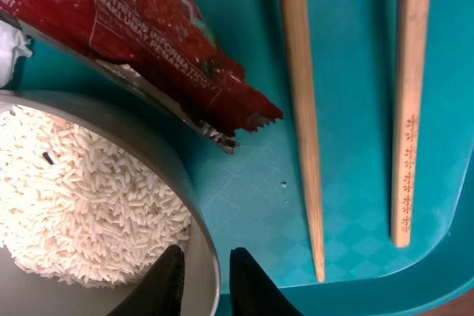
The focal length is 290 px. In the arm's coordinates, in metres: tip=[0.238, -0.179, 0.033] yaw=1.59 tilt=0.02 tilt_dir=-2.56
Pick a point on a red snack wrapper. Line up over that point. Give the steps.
Red snack wrapper: pixel (149, 34)
Going straight down, the gripper lands at: (207, 196)
Error right in the picture ~ -0.016 m
Error up in the picture ~ 0.068 m
Picture right, in the arm's axes = (cos(yaw), sin(yaw)) = (cos(1.59), sin(1.59)) = (-0.019, 1.000)
Picture up, in the arm's axes = (-sin(yaw), cos(yaw)) = (-1.000, -0.019)
Move = error right * picture right + error up * picture up = -0.016 * (-0.019, 1.000) + 0.068 * (-1.000, -0.019) = (-0.068, -0.017) m
Goal = tip + move = (0.238, -0.179) + (-0.068, -0.017) = (0.170, -0.196) m
Distance to move = sqrt((-0.068)**2 + (-0.017)**2) = 0.070 m
Lined up before the move (within 0.02 m)? 0.070 >= 0.02, so no
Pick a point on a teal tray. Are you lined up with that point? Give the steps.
Teal tray: pixel (385, 280)
Going straight down, the gripper lands at: (207, 196)
Error right in the picture ~ 0.096 m
Error up in the picture ~ -0.050 m
Picture right, in the arm's axes = (cos(yaw), sin(yaw)) = (cos(1.59), sin(1.59)) = (-0.019, 1.000)
Picture up, in the arm's axes = (-sin(yaw), cos(yaw)) = (-1.000, -0.019)
Move = error right * picture right + error up * picture up = 0.096 * (-0.019, 1.000) + (-0.050) * (-1.000, -0.019) = (0.048, 0.097) m
Goal = tip + move = (0.238, -0.179) + (0.048, 0.097) = (0.286, -0.082) m
Distance to move = sqrt(0.048**2 + 0.097**2) = 0.108 m
Lined up (within 0.02 m)? 0.108 >= 0.02, so no
